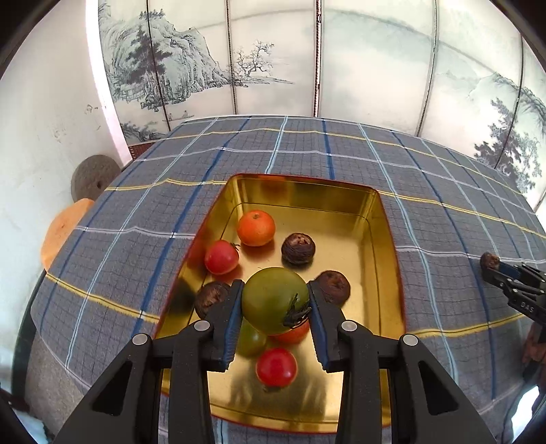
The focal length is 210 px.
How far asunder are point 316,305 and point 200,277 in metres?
0.135

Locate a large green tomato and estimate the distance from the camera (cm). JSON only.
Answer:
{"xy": [273, 301], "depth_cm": 9.5}

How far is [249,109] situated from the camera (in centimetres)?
98.0

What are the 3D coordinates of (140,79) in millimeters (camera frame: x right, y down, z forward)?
(-859, -978, 871)

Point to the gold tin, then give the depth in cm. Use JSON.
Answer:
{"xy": [383, 220], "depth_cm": 19.6}

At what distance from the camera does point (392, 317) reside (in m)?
0.141

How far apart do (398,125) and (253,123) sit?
69.2 cm

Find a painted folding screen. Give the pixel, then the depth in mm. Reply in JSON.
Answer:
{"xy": [307, 58], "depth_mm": 642}

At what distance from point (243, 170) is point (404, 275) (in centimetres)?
28.2

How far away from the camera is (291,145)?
1.308 feet

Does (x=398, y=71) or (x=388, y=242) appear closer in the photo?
(x=388, y=242)

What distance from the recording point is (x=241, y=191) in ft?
0.835

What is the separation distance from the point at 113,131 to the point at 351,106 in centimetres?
167.8

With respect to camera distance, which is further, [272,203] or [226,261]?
[272,203]

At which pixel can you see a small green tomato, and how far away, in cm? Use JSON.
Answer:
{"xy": [251, 338], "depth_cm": 14.0}

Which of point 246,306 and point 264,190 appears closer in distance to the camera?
point 246,306

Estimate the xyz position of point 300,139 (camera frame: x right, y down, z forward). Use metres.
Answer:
(0.056, -0.195, 0.418)

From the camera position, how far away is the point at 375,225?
0.706 ft

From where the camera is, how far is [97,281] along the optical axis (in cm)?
19.6

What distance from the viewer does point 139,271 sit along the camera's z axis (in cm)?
21.1

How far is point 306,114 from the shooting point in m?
0.845
